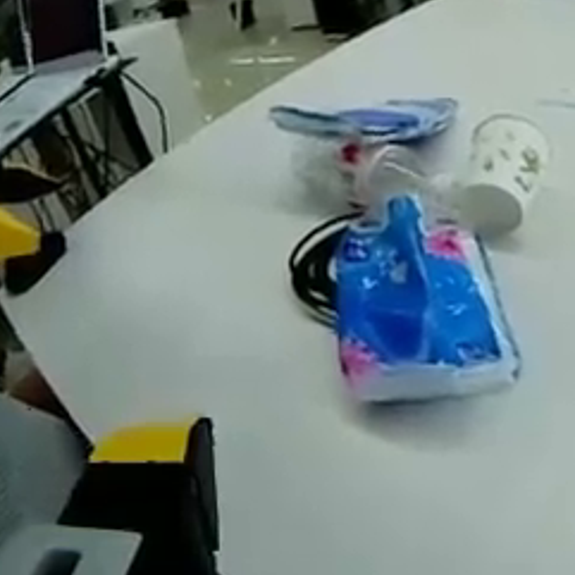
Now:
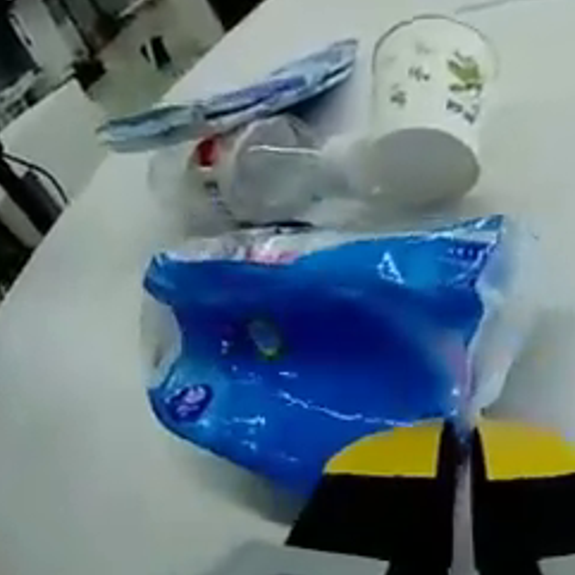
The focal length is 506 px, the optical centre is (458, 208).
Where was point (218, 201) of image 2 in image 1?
[349, 189]
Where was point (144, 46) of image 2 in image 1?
[234, 3]
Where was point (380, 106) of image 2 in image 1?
[475, 166]
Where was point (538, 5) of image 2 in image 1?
out of view
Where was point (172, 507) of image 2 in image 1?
[276, 361]
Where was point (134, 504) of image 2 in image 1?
[243, 356]
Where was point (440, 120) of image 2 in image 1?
[509, 186]
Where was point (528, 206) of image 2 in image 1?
[543, 250]
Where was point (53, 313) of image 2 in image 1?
[170, 221]
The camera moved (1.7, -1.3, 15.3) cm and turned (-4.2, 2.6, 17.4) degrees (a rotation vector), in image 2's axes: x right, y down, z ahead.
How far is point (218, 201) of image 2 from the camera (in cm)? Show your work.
In image 1: (349, 189)
Lens distortion: too large to triangulate
Estimated depth ≈ 26.9 cm
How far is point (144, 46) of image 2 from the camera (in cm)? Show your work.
In image 1: (234, 3)
Lens distortion: too large to triangulate
Estimated depth ≈ 417.3 cm
